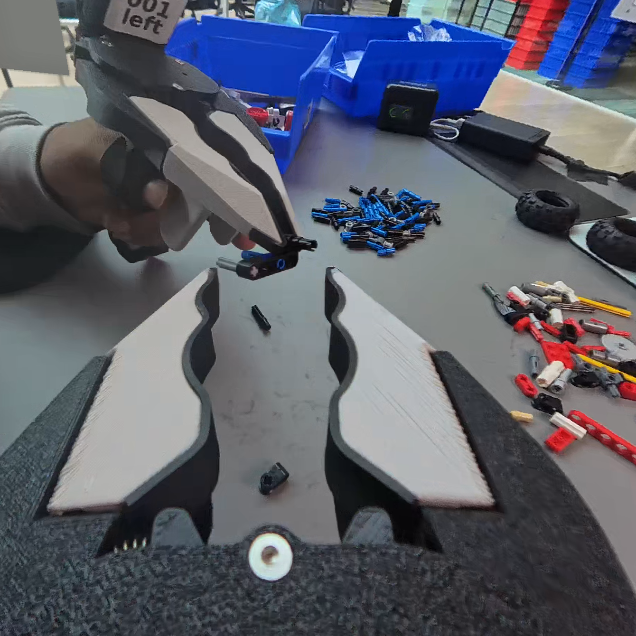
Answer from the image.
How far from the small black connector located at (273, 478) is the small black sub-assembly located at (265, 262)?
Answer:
about 10.5 cm
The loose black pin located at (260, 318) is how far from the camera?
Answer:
about 26.4 cm
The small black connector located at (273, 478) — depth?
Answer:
about 18.6 cm
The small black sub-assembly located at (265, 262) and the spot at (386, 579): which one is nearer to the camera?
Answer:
the spot at (386, 579)
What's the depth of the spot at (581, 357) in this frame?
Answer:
about 28.6 cm
